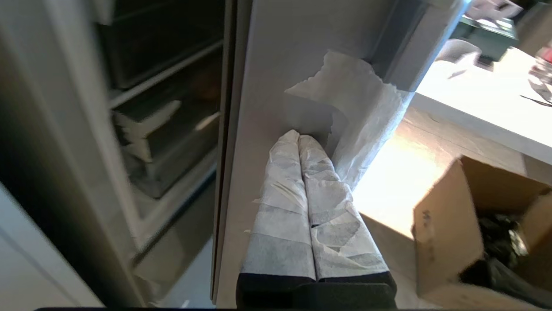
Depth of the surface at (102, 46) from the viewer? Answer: 10.3 inches
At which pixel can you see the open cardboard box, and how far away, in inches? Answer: (450, 236), 45.0 inches
